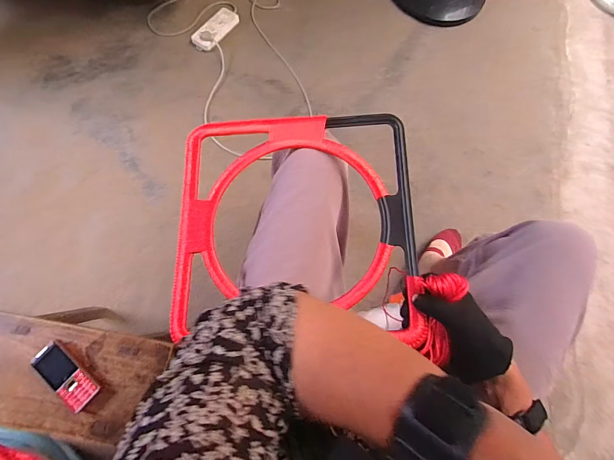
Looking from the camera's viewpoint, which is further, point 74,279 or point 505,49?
point 505,49

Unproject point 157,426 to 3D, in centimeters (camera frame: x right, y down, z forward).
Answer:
(-8.0, 10.5, 18.0)

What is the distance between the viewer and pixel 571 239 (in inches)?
18.11

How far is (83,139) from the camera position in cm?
122.1

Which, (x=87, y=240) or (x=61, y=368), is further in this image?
(x=87, y=240)

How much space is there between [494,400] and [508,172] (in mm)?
886

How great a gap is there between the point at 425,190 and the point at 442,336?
86.9 centimetres

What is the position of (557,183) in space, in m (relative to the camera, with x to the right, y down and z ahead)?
(0.789, -0.148, 1.061)

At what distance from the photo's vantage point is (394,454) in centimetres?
18.2

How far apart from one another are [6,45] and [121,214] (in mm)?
930

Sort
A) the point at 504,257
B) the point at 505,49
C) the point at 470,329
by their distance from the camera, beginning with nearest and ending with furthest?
the point at 470,329 < the point at 504,257 < the point at 505,49

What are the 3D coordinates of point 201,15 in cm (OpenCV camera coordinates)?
(-41.2, -83.7, 131.5)

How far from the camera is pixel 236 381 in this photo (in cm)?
20.7

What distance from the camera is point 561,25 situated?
1.239 meters

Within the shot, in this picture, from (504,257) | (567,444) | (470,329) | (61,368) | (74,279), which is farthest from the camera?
(74,279)

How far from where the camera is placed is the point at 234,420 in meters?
0.188

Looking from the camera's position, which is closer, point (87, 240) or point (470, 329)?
point (470, 329)

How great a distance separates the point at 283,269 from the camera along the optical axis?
0.471m

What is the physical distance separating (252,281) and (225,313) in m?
0.242

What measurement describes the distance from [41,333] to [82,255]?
0.465m

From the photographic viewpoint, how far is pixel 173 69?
124.3 centimetres

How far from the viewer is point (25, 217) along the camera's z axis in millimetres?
1140

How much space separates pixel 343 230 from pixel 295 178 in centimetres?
12.9
